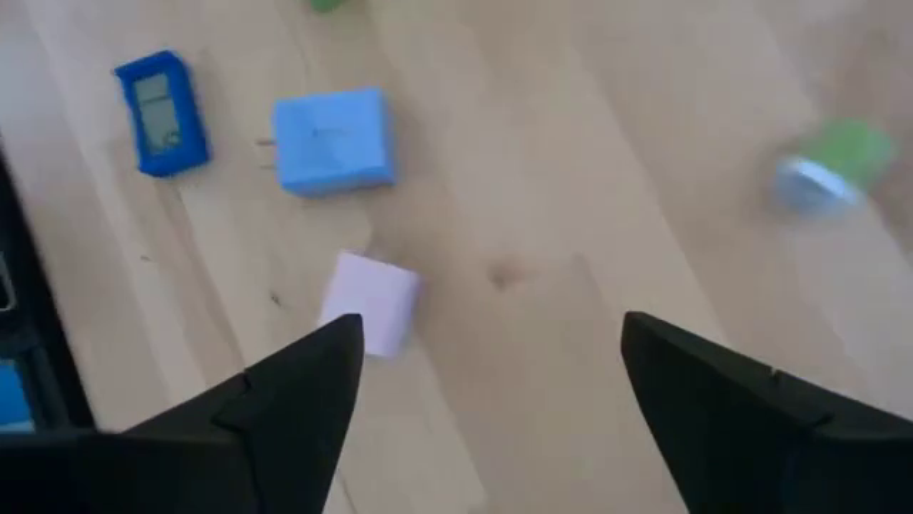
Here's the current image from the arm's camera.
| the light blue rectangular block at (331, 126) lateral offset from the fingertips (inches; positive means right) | -2.8 |
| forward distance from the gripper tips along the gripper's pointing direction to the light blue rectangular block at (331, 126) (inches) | 5.5 |
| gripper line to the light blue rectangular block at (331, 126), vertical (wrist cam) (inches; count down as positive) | -1.3 |
